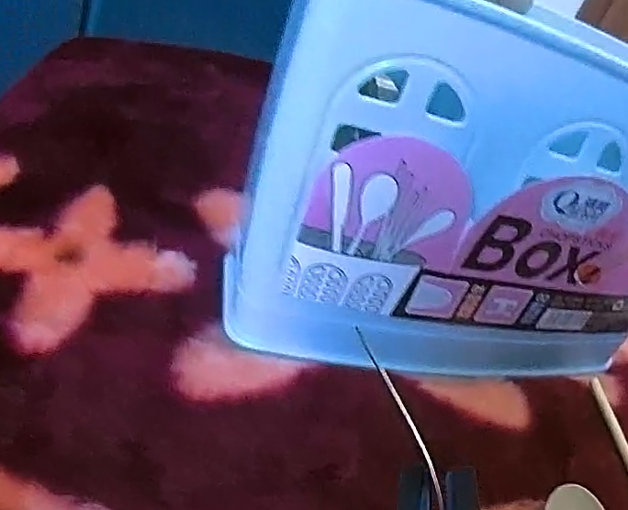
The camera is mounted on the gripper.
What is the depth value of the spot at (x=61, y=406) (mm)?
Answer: Approximately 164 mm
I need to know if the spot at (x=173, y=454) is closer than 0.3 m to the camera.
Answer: Yes
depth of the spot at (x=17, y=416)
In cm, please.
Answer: Approximately 15.6 cm
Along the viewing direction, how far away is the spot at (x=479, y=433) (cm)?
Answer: Approximately 19.5 cm
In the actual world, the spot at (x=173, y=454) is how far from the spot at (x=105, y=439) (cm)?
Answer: Approximately 2.2 cm
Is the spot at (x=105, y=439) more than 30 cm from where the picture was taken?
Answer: No
